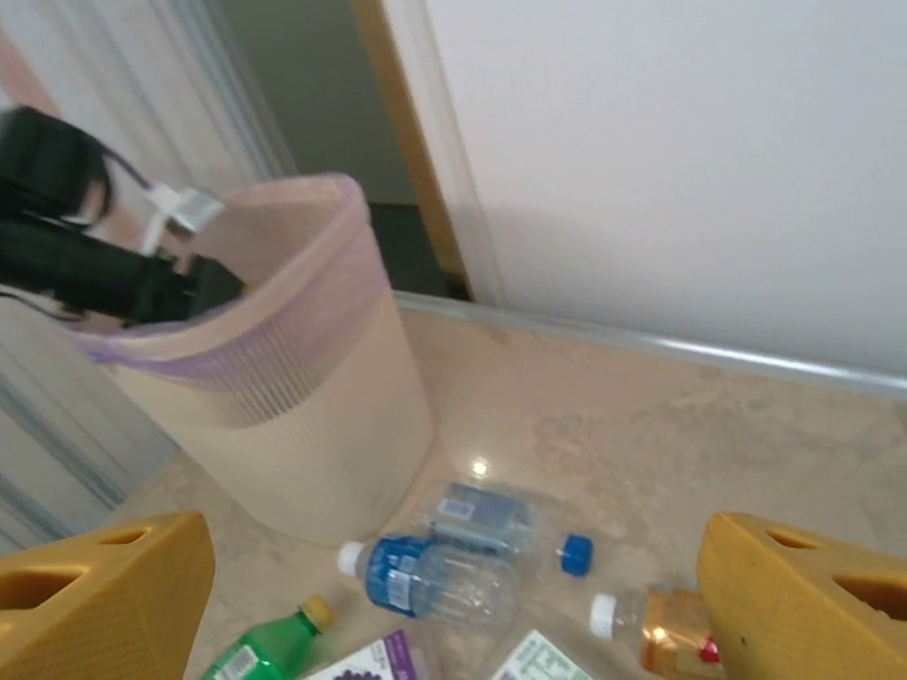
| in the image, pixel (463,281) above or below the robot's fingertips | above |
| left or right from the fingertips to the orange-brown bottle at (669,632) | right |
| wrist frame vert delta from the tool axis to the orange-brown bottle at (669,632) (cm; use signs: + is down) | +28.1 |
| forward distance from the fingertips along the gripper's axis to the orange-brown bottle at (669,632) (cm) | 18.2 |
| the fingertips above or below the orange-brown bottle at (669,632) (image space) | above |
